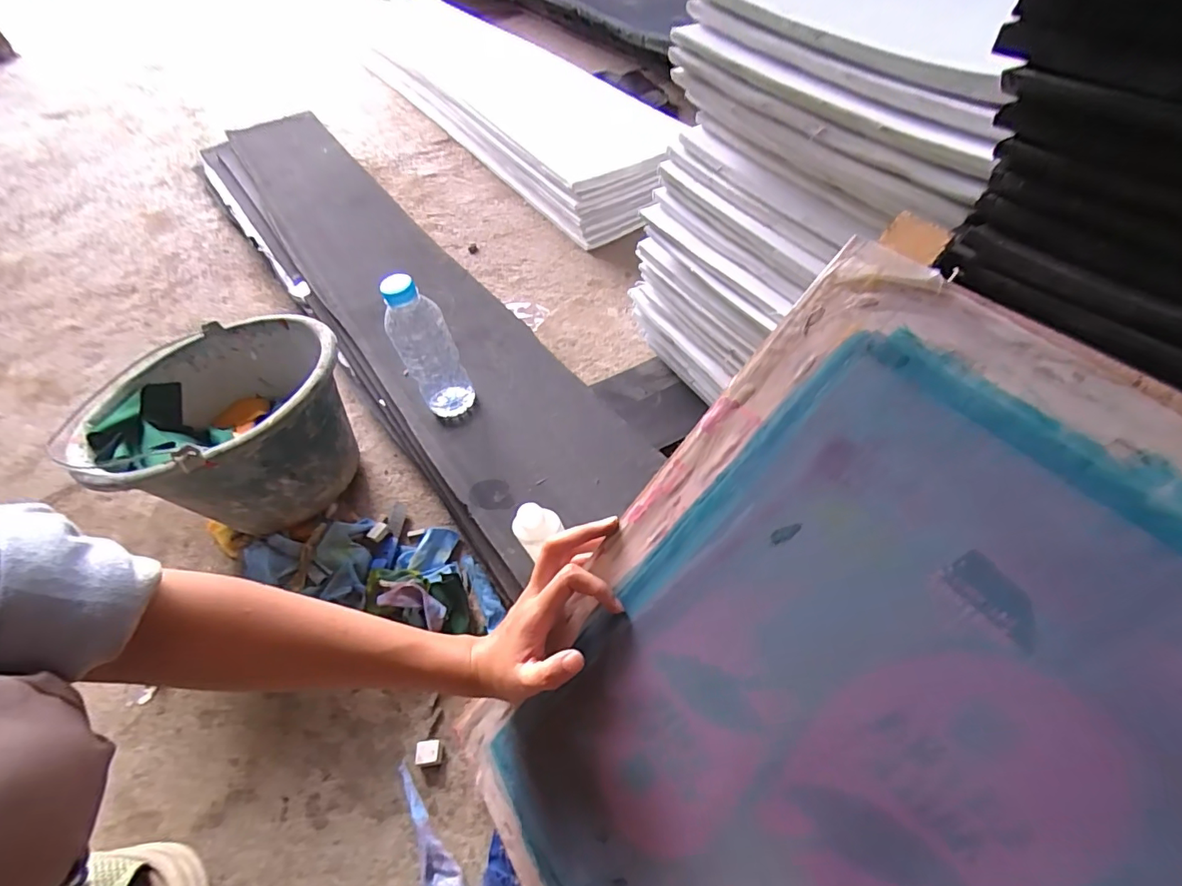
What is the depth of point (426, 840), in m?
0.380
